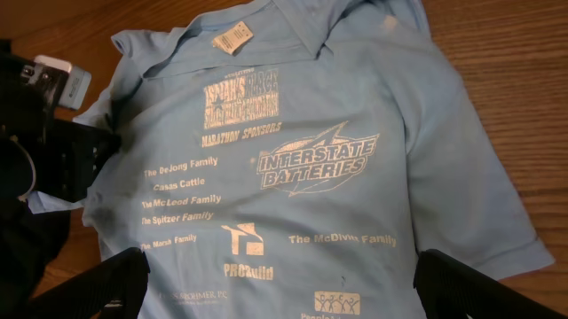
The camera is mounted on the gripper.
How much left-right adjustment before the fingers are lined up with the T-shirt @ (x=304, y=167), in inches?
right by 0.8 in
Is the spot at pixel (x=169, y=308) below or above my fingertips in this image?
below
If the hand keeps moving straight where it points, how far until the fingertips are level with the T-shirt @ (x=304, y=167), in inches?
6.4 in
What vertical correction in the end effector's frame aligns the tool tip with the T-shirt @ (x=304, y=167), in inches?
down by 1.8 in
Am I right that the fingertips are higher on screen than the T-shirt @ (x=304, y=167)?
no
